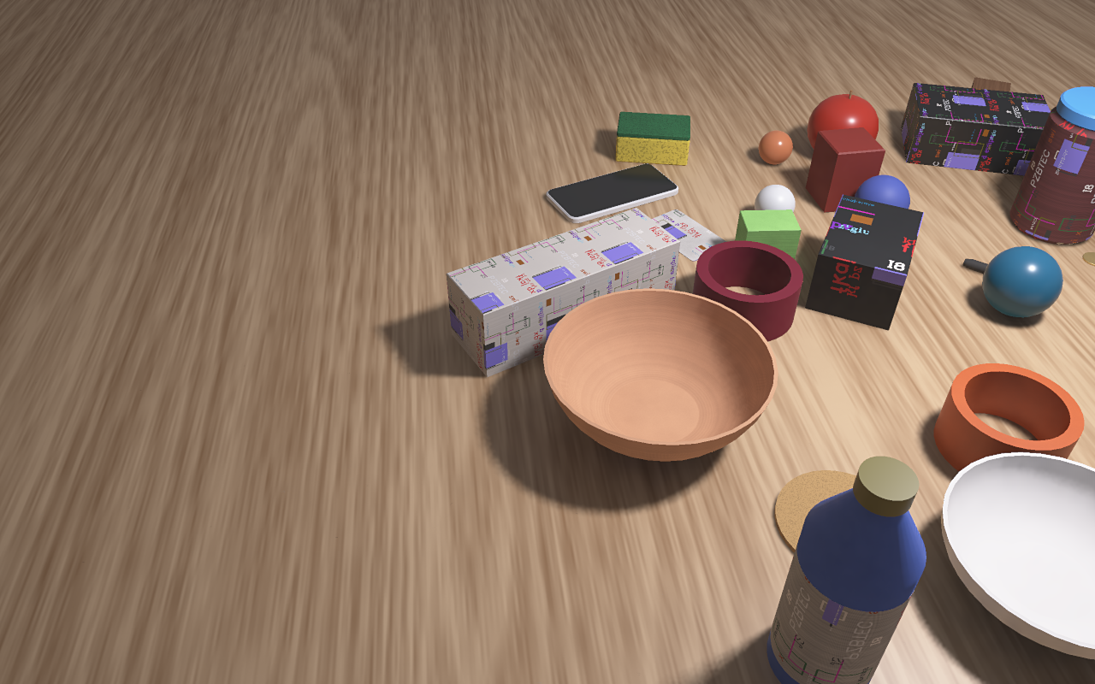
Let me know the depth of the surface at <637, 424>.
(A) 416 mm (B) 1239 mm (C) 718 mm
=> (C) 718 mm
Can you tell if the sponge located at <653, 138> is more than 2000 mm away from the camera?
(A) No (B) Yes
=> (A) No
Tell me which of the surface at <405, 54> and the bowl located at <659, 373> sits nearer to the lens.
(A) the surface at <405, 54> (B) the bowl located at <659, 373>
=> (B) the bowl located at <659, 373>
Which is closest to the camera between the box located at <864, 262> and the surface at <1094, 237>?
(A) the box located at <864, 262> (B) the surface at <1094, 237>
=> (A) the box located at <864, 262>
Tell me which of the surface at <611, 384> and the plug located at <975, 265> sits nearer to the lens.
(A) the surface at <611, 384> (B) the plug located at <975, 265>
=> (A) the surface at <611, 384>
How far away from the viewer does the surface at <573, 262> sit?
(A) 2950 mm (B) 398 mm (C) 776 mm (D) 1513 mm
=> (C) 776 mm
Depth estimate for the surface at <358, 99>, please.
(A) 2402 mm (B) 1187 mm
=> (B) 1187 mm
